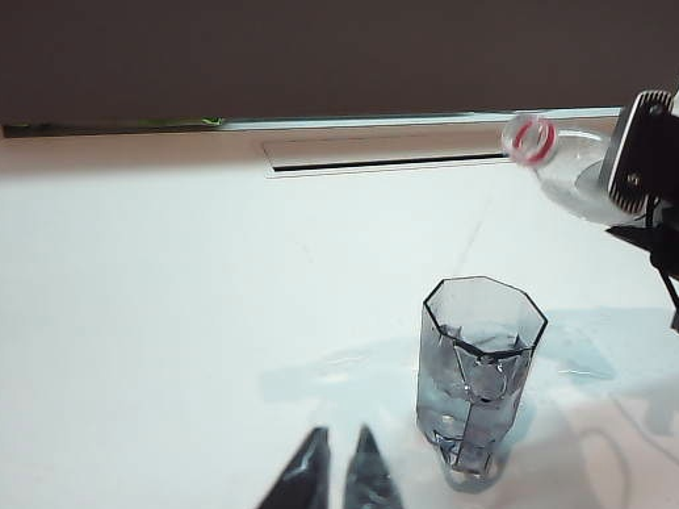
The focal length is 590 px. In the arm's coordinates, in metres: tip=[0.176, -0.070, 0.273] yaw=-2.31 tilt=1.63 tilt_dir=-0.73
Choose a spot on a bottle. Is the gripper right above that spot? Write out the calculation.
Bottle: pixel (564, 157)
Where the gripper would land: below the picture
Error right in the picture: about 0.115 m
Error up in the picture: about 0.294 m
Picture right, in the arm's axes = (cos(yaw), sin(yaw)) = (cos(-2.31), sin(-2.31)) = (-0.674, -0.739)
Picture up, in the arm's axes = (-sin(yaw), cos(yaw)) = (0.739, -0.674)
Move = error right * picture right + error up * picture up = 0.115 * (-0.674, -0.739) + 0.294 * (0.739, -0.674) = (0.140, -0.283) m
Goal = tip + move = (0.176, -0.070) + (0.140, -0.283) = (0.316, -0.353) m
Distance to move = sqrt(0.140^2 + (-0.283)^2) = 0.316 m
Lined up (within 0.02 m)? 0.316 >= 0.02, so no
